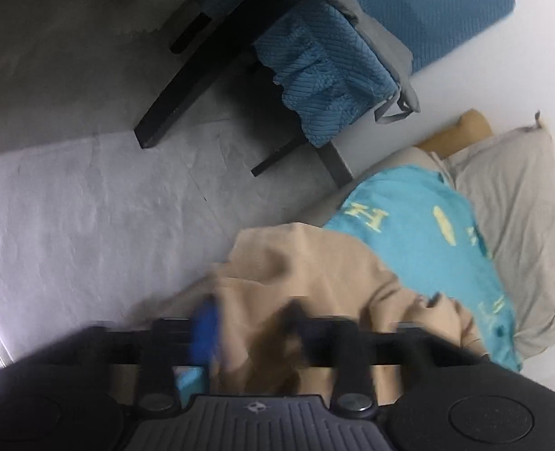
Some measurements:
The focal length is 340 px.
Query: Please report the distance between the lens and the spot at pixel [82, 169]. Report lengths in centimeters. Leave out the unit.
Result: 58.2
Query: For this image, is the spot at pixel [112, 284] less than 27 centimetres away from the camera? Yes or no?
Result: no
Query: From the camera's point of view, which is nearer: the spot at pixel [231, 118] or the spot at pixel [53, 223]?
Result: spot at pixel [53, 223]
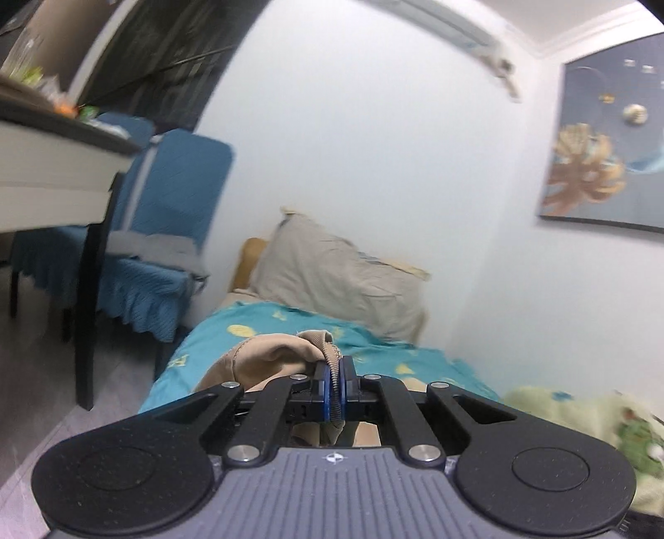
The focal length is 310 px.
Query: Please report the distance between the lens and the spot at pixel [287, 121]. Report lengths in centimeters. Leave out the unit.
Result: 117.2
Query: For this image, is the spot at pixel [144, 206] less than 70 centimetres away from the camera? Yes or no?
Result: no
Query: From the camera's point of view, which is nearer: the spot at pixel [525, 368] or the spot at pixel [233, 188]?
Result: spot at pixel [525, 368]
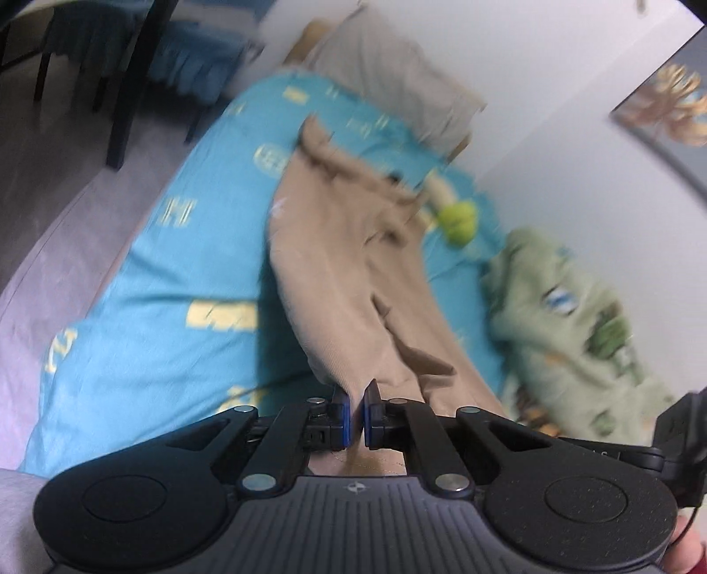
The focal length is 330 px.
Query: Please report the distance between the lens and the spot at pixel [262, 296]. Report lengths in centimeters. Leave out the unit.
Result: 32.9
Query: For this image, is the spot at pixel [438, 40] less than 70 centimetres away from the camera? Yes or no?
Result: no
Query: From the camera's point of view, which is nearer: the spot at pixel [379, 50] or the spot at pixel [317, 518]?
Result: spot at pixel [317, 518]
